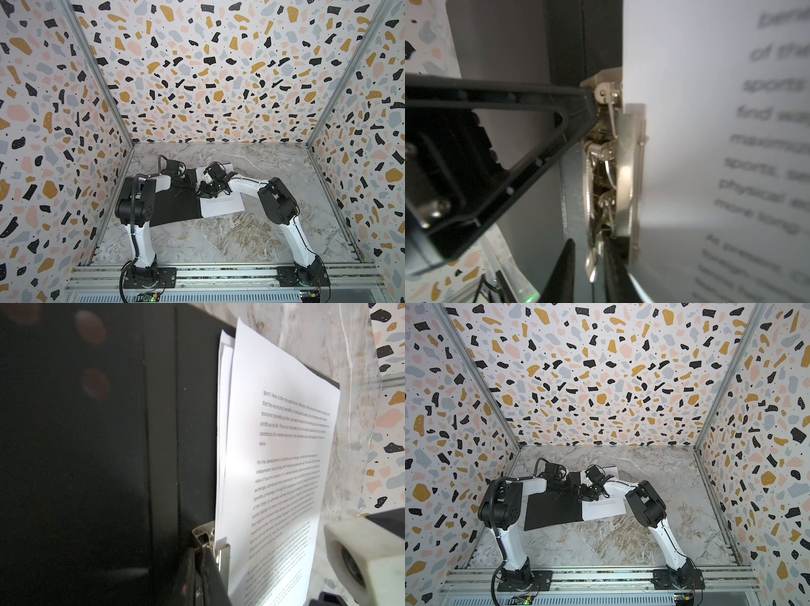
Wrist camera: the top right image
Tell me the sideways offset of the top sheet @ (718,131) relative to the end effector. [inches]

Approximately 1.5 inches to the right.

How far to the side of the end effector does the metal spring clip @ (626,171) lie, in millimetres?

For the metal spring clip @ (626,171): 16 millimetres to the right.

